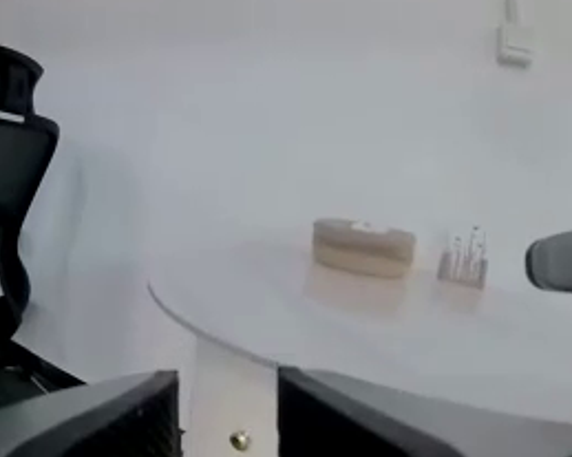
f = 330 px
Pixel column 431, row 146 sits 75.5 centimeters from the camera.
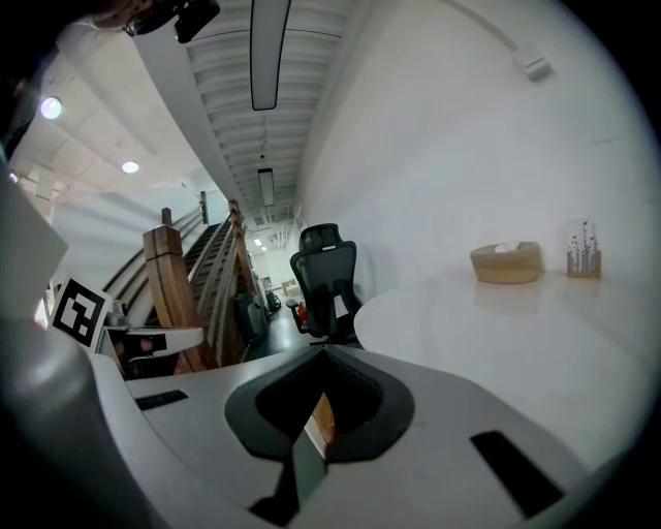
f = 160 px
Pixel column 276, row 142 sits 168.1 centimeters from the camera.
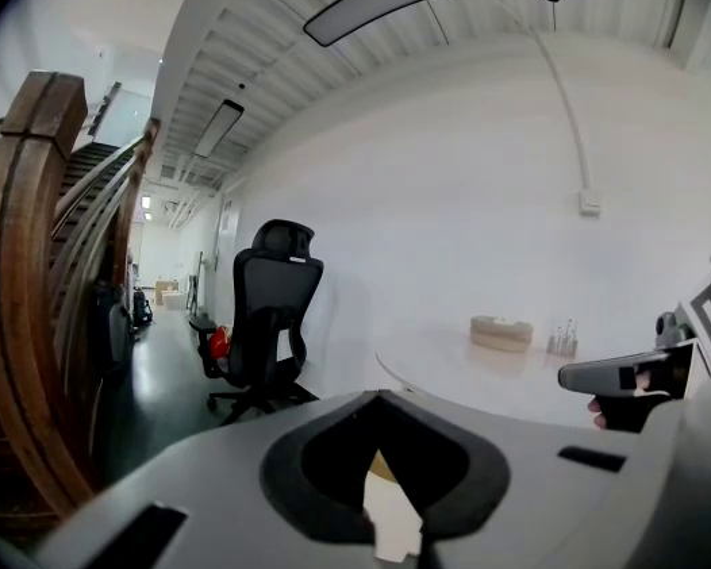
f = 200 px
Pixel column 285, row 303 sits 103.9 centimeters from the camera.
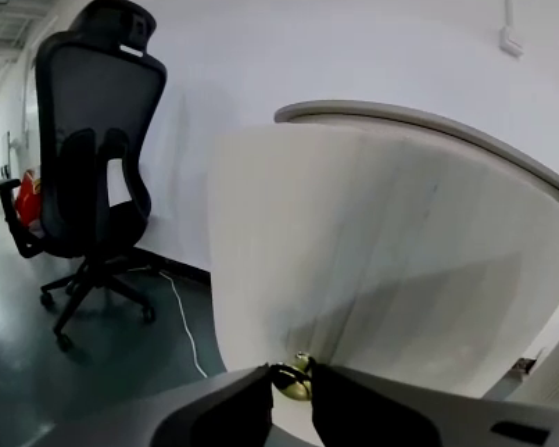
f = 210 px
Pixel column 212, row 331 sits 73.4 centimeters from the camera.
